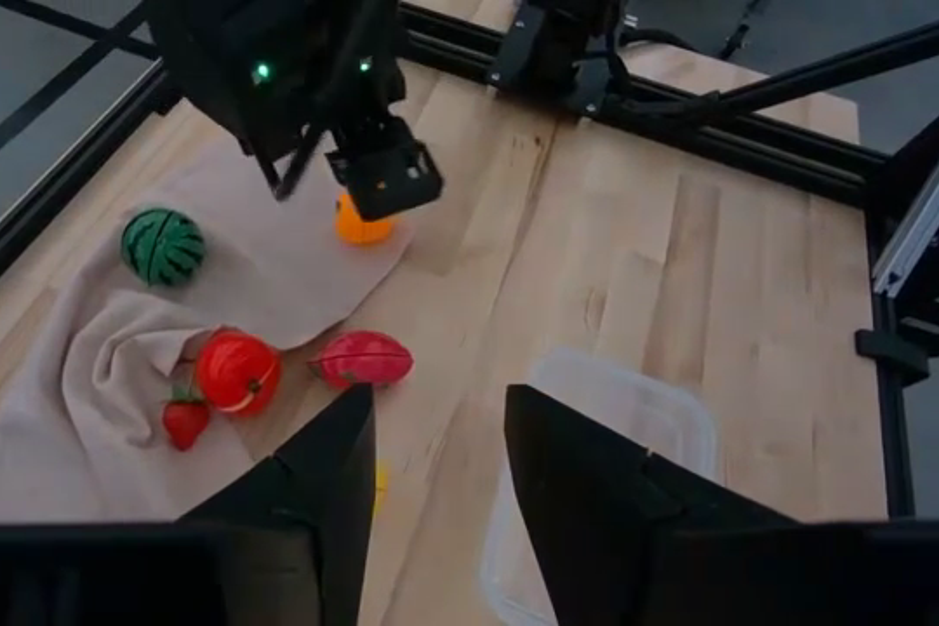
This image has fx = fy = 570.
[request] Turned upside down by a half turn, would the image show the green striped ball in its left half?
[reply] no
[request] Measuring distance in pixels from the image's bottom edge, which of the green striped ball or the small red strawberry seen at x=185, y=411 is closer?
[reply] the small red strawberry
